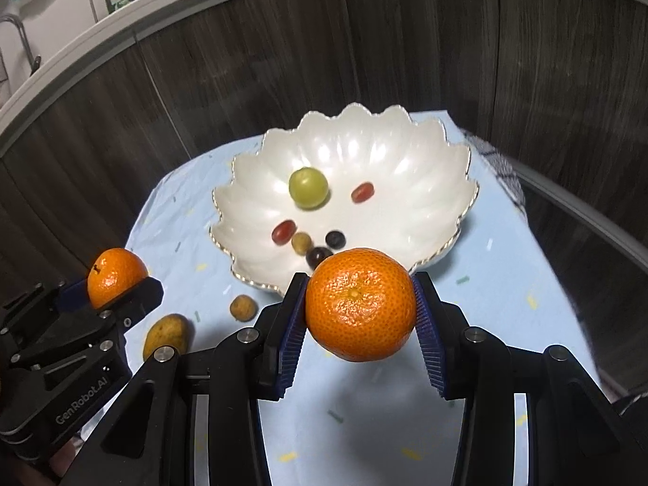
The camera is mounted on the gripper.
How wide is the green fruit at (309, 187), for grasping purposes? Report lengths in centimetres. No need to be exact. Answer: Approx. 5 cm.
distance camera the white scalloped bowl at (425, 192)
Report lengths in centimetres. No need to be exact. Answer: Approx. 33 cm.
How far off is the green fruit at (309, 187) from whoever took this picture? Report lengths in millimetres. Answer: Approx. 330 mm.
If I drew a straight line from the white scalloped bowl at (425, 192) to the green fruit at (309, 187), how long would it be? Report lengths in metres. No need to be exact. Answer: Approx. 0.13 m.
